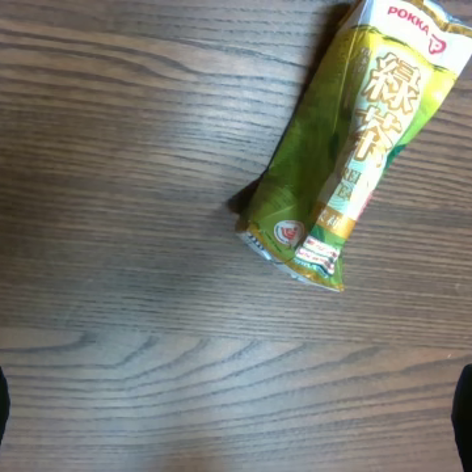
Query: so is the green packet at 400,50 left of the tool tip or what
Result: No
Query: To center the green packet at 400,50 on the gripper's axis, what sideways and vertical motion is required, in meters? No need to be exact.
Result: 0.07 to the right, then 0.06 up
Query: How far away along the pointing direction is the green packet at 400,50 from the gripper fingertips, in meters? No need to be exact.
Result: 0.12
